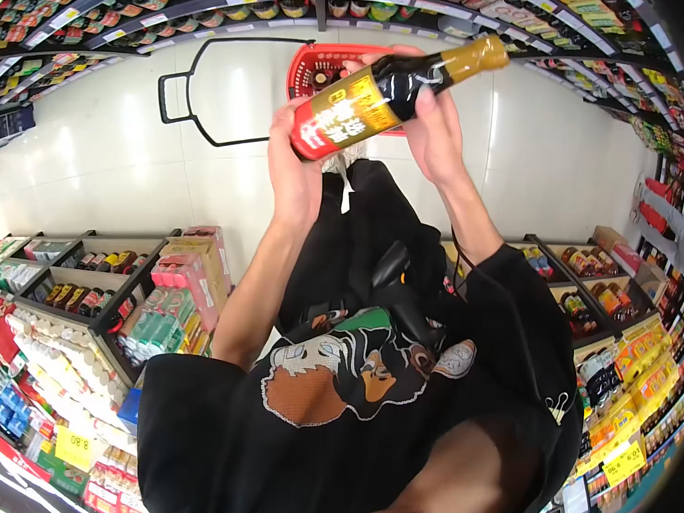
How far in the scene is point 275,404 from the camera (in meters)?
0.215

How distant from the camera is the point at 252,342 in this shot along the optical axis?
38.3 centimetres

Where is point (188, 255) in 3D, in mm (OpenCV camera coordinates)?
(-663, 2, 1103)

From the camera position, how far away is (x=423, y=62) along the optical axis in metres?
0.212

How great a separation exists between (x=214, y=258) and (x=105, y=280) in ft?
2.043

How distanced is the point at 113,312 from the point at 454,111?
1.206 meters

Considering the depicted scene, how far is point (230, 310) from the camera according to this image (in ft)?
1.175

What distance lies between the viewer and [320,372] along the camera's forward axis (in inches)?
9.77

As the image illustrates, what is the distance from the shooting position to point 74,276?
99.3cm

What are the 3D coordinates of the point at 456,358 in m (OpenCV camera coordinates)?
(0.122, 0.106, 0.266)

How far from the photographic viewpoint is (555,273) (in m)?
1.220

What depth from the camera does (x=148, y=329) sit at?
2.731ft

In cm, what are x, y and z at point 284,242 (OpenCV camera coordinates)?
(-6.7, -1.7, 33.0)

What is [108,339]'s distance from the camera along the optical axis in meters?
0.764

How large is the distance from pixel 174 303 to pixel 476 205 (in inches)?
41.39

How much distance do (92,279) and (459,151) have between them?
1.593m
